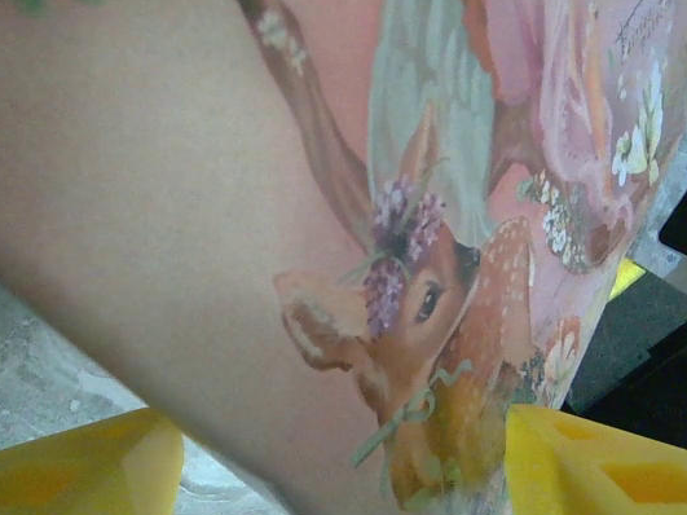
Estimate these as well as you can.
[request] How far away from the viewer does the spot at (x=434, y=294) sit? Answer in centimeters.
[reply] I'd estimate 7.4 centimeters.
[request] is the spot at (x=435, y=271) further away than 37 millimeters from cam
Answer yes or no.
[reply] Yes.
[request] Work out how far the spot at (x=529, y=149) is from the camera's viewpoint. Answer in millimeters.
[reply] Approximately 86 millimeters.
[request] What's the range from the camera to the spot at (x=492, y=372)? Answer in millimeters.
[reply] It's roughly 90 millimeters from the lens.
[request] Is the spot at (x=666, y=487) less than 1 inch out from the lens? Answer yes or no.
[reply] No.
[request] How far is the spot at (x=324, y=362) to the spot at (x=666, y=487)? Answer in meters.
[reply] ~0.051 meters
